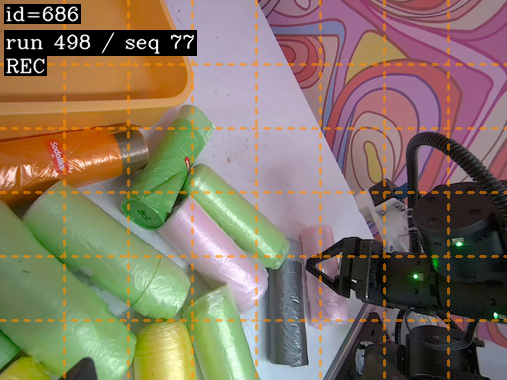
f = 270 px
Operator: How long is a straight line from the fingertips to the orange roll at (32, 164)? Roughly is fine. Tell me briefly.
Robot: Estimated at 200 mm.
